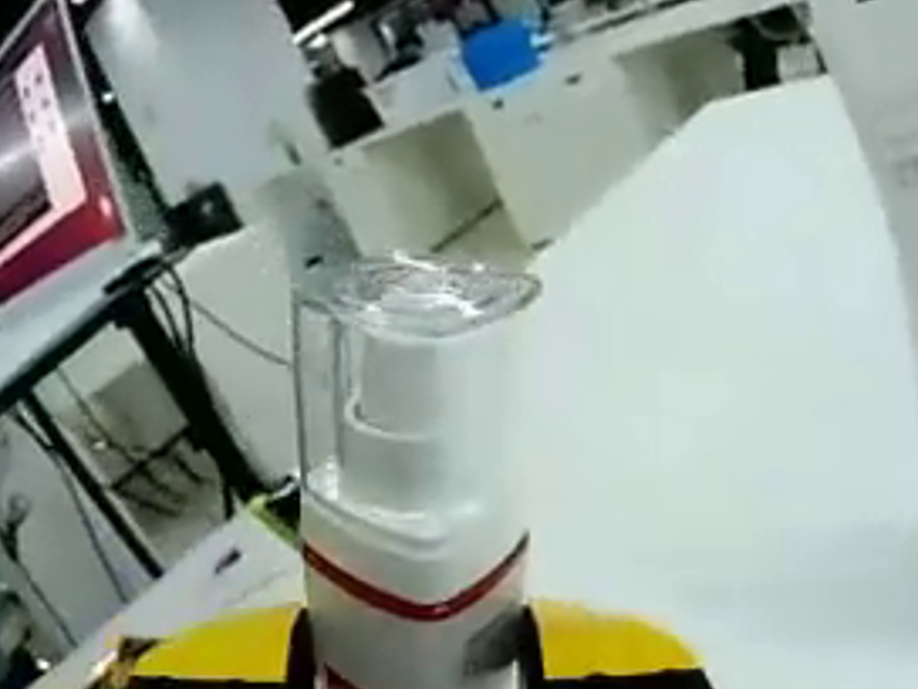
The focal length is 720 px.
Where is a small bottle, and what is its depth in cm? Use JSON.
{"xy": [413, 504], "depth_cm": 9.0}
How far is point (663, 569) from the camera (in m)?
0.266
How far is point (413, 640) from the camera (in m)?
0.092
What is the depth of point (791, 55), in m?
3.374
